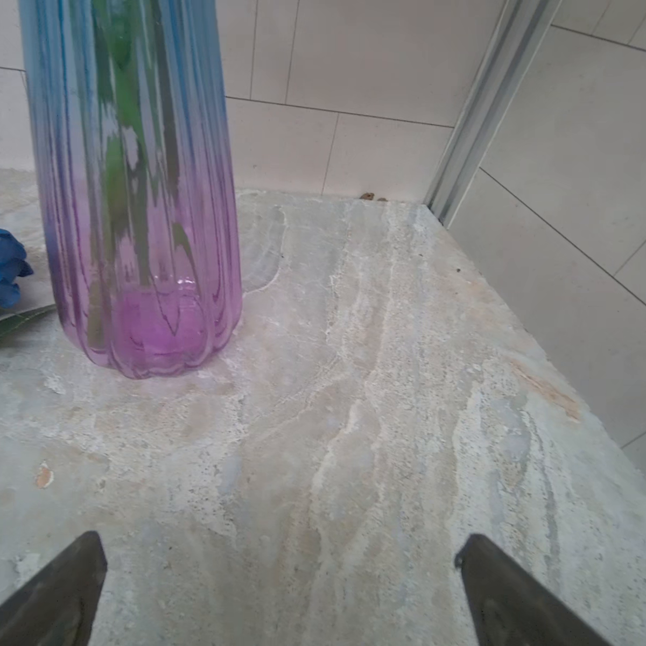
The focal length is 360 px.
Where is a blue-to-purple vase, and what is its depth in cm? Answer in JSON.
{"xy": [138, 223], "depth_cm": 16.6}
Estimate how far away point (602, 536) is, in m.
0.190
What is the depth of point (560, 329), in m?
0.325
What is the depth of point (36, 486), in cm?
16.7
